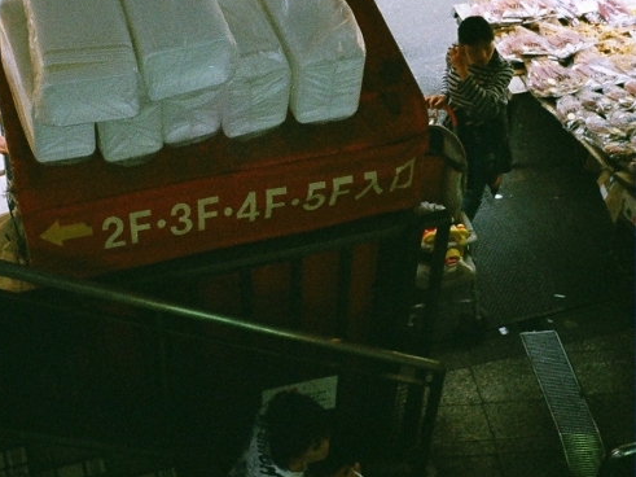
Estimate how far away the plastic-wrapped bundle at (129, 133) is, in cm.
393.6
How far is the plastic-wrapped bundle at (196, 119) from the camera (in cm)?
401.2
